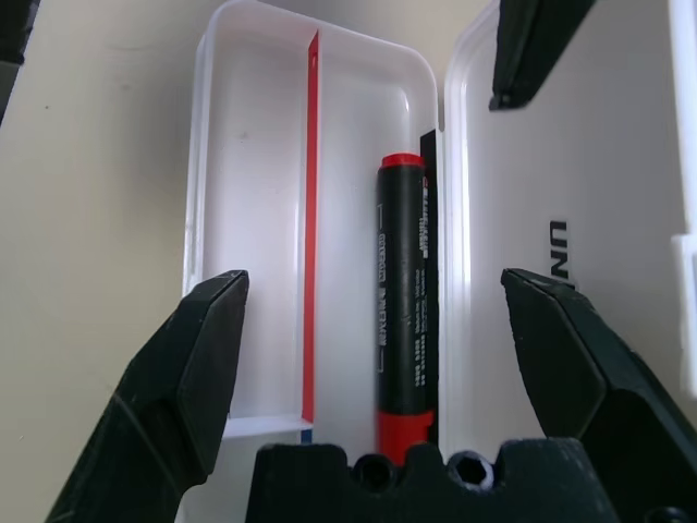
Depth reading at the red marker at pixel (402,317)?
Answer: Its depth is about 15.0 centimetres.
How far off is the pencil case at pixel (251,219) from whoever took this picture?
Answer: Close to 15.0 centimetres.
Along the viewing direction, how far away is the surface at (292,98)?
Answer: I'd estimate 15.8 centimetres.
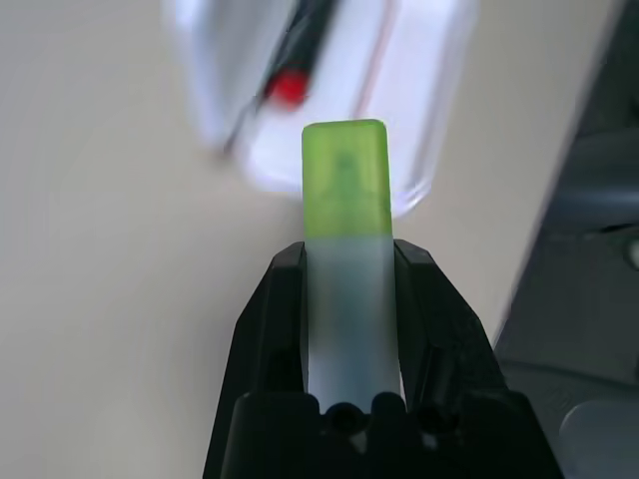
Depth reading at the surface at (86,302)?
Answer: Its depth is about 16.9 centimetres.
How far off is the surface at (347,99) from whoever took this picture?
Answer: Close to 19.5 centimetres.
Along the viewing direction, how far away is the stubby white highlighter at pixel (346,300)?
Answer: I'd estimate 10.4 centimetres.
